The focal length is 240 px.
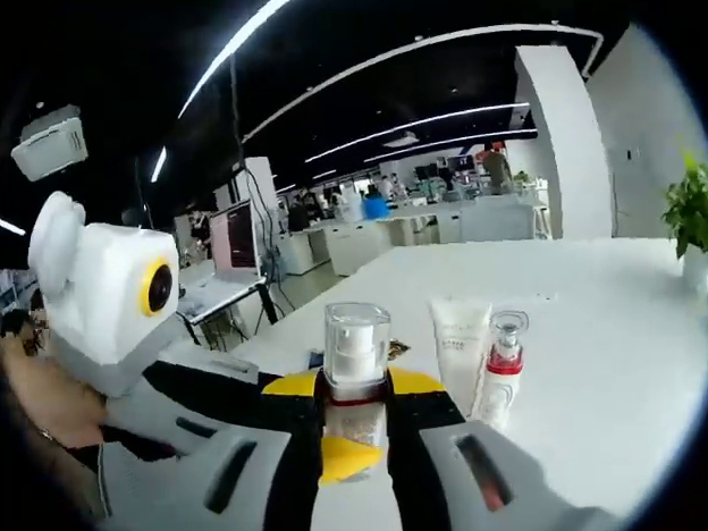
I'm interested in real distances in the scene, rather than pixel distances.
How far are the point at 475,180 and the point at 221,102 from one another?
15.230 feet

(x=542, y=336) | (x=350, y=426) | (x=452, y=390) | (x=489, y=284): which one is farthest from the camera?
(x=489, y=284)

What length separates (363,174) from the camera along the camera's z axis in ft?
17.709

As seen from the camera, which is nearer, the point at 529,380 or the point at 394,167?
the point at 529,380

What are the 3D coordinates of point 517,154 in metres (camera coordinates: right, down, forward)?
(3.621, -2.447, 3.945)

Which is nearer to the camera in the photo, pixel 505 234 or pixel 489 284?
pixel 489 284

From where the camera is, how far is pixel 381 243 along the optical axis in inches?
114.41

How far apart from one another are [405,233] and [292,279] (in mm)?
1942

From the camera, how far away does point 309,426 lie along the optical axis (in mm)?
63

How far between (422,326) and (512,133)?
5901 mm

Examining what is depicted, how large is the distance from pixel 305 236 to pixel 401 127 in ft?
9.981

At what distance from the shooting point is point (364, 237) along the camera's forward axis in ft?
9.608

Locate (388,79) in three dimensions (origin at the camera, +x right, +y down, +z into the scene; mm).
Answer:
(482, -2616, 2596)

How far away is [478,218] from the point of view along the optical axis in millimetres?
1141

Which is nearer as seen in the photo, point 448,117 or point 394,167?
point 448,117

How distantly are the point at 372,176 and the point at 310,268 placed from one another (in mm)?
2861

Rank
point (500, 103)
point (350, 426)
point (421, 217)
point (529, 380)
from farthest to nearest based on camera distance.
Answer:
point (500, 103), point (421, 217), point (529, 380), point (350, 426)

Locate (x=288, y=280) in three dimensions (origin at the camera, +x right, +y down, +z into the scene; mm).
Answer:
(-1065, 250, 3801)

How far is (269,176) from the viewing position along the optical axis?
4490mm

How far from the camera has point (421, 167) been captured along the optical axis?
16.150ft

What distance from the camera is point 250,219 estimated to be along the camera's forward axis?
632 millimetres

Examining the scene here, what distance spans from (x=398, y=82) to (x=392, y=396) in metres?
3.798

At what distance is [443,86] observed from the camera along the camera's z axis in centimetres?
278.4
